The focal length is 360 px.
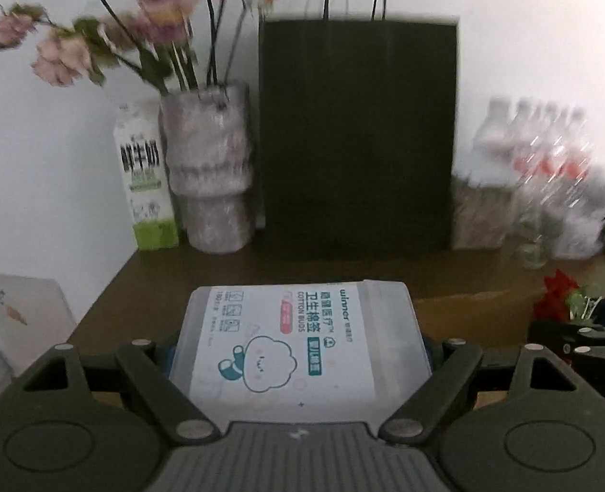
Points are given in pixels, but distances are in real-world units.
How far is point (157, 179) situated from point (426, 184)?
0.39 meters

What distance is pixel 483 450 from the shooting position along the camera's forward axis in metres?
0.05

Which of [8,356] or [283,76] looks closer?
[283,76]

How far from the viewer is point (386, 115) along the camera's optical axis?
1.362ft

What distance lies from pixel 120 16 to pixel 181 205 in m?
0.30

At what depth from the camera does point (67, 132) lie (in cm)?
55.6

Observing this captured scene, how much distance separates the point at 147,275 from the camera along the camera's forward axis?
1.587ft

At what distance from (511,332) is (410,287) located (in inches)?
5.94

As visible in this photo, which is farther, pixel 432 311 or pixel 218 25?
pixel 218 25

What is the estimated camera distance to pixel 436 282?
0.45 meters

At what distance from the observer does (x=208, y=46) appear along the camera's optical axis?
442 mm

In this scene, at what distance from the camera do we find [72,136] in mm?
561

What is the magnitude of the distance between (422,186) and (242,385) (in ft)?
1.36

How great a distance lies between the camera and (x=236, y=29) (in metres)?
0.46

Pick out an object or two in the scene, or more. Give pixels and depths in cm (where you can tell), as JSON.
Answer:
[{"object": "clear plastic cotton-bud box", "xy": [299, 337]}, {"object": "black paper bag", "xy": [359, 131], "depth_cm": 42.9}, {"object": "brown desk", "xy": [227, 265], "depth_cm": 50.3}, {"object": "milk carton", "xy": [145, 179], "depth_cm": 49.5}]

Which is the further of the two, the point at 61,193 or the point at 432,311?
the point at 61,193

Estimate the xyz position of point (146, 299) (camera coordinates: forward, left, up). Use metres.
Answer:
(0.432, 0.203, -0.071)

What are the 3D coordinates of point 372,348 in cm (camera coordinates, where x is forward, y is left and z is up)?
(10.4, -2.1, -3.1)
